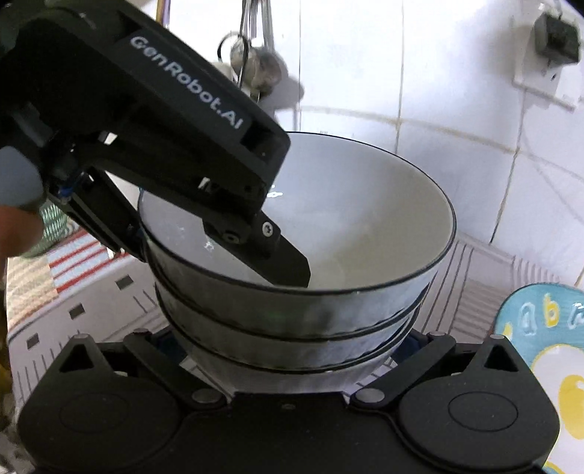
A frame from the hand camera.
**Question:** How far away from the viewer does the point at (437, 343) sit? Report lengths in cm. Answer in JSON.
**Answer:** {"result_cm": 7.6}

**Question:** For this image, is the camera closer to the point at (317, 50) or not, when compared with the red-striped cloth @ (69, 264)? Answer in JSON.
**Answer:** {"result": false}

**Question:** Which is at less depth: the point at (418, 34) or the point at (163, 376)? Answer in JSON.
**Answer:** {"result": "point at (163, 376)"}

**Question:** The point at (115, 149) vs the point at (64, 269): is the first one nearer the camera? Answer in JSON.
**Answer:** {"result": true}

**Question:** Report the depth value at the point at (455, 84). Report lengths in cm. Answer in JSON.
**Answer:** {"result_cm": 22.8}

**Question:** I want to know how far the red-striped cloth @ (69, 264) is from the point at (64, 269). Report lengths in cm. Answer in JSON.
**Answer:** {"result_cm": 1.0}

